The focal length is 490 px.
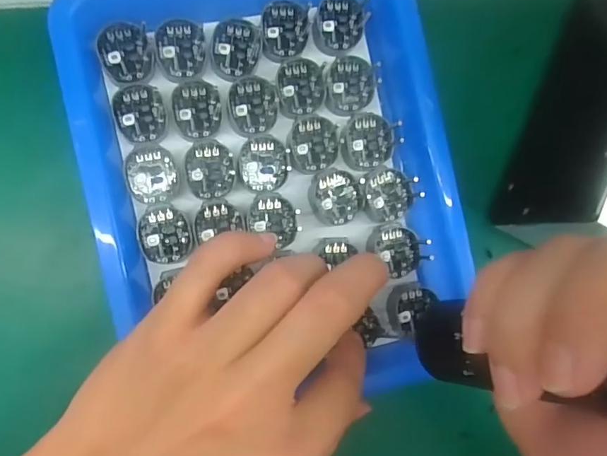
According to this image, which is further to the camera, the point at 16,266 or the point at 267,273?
the point at 16,266

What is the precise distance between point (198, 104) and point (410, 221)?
12.3 cm

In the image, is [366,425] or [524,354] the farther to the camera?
[366,425]

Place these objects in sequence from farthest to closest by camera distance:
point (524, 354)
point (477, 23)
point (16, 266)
point (477, 23) > point (16, 266) > point (524, 354)

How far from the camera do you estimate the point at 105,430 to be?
0.177 m

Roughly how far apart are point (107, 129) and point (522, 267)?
0.591ft

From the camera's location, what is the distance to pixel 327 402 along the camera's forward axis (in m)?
0.184

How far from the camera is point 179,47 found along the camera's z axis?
233 mm

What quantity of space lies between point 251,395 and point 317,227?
11.4 cm

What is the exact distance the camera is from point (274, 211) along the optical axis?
240 millimetres

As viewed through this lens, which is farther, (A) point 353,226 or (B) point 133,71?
(A) point 353,226

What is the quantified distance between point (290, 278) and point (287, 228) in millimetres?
78

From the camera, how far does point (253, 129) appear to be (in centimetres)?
24.0

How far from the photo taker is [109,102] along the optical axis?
0.222m

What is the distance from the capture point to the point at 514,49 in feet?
0.936

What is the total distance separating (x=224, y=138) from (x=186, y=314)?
0.319ft

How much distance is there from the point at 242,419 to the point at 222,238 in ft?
0.218

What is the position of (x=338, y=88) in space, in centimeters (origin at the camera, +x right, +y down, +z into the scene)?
(1.7, -7.1, 24.9)

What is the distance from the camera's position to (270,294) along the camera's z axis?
16.4cm

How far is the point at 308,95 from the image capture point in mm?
248

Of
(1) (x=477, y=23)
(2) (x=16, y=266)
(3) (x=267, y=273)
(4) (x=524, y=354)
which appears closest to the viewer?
(4) (x=524, y=354)

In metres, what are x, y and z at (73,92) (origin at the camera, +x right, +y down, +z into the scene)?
(-0.101, -0.060, 0.210)

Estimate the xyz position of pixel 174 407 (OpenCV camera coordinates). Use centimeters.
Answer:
(-4.5, 6.2, 16.5)
